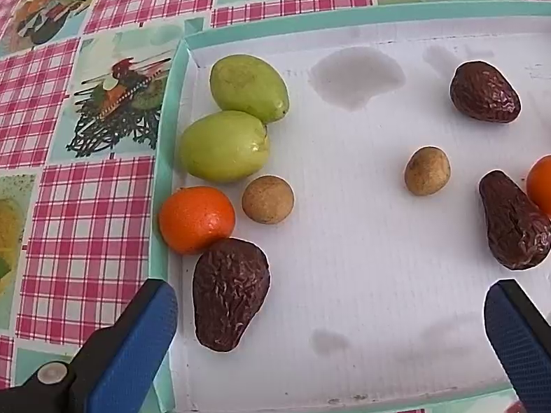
Is the width of the small brown round fruit @ <269, 197> too great for fingers that open to 1.3 cm?
1: No
2: Yes
2
In the picture, is the dark wrinkled avocado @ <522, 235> further left or further right than the small brown round fruit @ <269, 197>?
1: right
2: left
1
